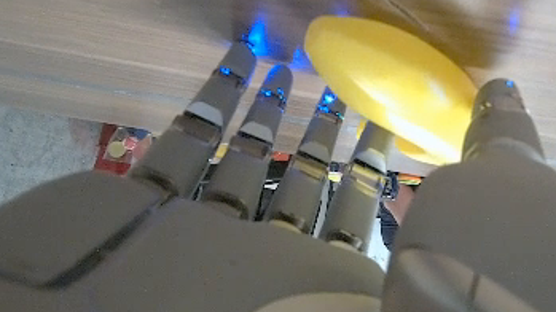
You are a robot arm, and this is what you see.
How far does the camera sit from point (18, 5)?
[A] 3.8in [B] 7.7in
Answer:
[B]
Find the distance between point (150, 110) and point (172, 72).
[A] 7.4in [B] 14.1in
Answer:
[A]
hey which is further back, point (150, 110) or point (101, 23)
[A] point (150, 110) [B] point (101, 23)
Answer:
[A]
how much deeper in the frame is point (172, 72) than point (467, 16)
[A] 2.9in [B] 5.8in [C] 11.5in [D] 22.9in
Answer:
[B]
